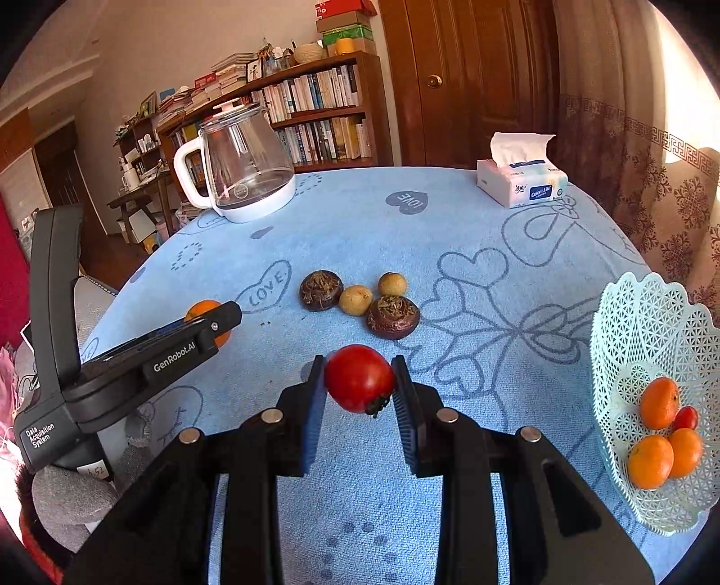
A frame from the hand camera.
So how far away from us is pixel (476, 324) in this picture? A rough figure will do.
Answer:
21 cm
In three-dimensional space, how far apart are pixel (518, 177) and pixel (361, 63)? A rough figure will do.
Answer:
99 cm
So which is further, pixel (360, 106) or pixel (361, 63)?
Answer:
pixel (360, 106)
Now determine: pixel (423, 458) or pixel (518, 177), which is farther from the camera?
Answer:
pixel (518, 177)
